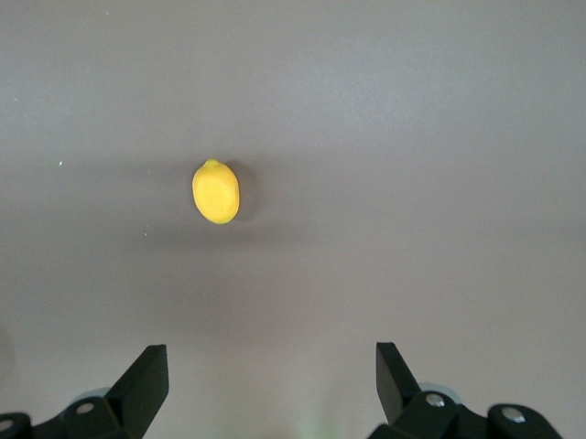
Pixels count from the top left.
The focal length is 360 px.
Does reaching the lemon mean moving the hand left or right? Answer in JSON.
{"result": "left"}
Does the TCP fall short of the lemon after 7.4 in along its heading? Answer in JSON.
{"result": true}
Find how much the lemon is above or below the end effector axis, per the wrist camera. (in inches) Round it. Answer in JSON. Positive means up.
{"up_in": 2}
